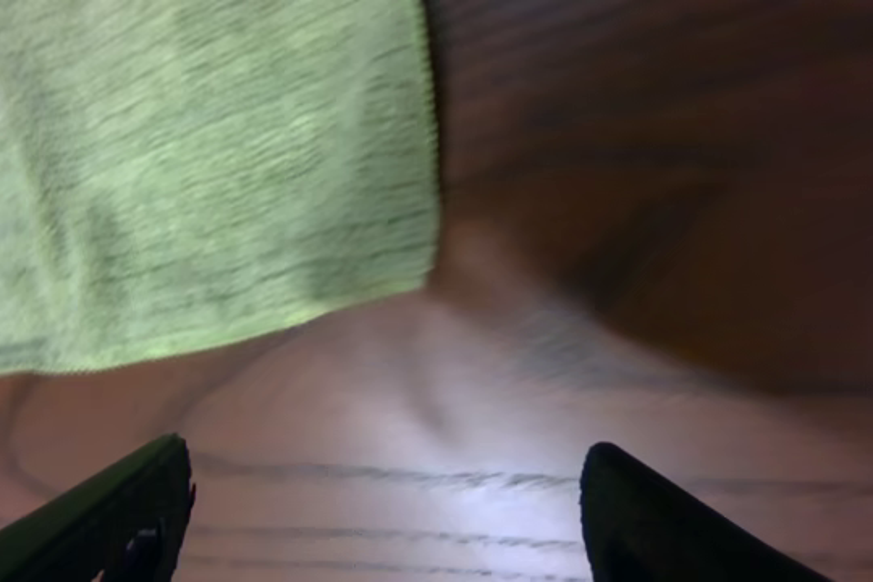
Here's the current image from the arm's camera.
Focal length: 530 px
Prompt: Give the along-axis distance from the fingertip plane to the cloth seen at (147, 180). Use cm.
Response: About 9.0 centimeters.

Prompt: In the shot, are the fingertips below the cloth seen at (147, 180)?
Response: Yes.

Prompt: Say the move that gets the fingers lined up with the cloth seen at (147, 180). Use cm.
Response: 7.4 centimeters left, 3.4 centimeters up.

